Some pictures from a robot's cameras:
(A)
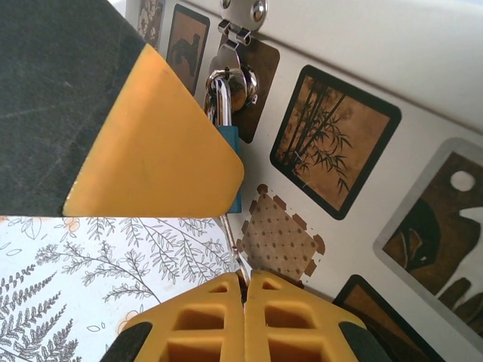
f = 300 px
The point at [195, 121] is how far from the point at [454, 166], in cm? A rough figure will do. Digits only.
5
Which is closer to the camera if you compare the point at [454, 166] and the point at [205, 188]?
point at [454, 166]
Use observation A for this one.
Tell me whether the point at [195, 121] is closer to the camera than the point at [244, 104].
yep
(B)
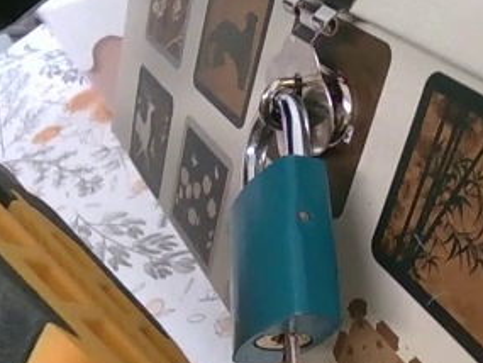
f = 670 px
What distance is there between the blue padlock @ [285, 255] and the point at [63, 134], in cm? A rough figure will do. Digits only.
41
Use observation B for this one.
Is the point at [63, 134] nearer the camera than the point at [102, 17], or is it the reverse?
point at [102, 17]
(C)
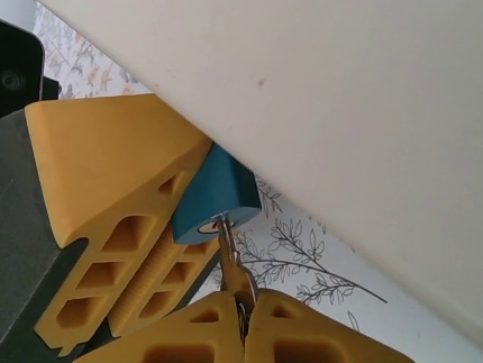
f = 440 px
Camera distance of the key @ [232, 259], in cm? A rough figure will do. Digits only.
10
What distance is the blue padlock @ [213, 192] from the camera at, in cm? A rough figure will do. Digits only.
10
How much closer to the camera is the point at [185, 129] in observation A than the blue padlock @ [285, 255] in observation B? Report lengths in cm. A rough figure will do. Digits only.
3
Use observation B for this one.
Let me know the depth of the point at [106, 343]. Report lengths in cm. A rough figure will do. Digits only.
9
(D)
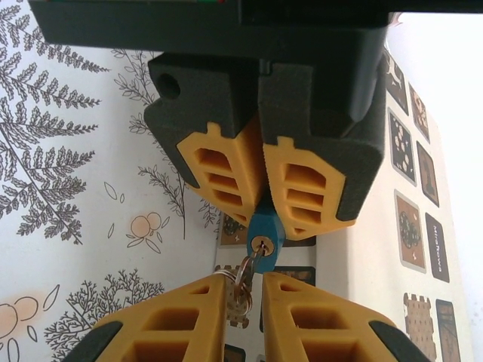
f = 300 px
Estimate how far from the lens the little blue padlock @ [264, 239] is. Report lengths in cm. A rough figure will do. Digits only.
10
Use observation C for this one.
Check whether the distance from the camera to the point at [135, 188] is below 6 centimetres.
nope
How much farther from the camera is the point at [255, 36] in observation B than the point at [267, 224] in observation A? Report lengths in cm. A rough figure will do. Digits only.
4
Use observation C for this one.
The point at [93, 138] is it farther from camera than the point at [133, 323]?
nope
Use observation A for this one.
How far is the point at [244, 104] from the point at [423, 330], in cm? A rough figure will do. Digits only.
7
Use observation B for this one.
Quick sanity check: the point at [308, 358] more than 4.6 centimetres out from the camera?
yep
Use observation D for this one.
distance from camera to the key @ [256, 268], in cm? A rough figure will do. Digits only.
10
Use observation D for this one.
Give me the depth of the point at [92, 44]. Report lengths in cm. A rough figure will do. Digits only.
6
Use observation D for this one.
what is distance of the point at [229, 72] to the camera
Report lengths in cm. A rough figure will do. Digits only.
6
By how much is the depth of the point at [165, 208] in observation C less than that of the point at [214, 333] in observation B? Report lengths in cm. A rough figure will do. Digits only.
18
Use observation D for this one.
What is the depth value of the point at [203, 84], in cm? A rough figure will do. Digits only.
6
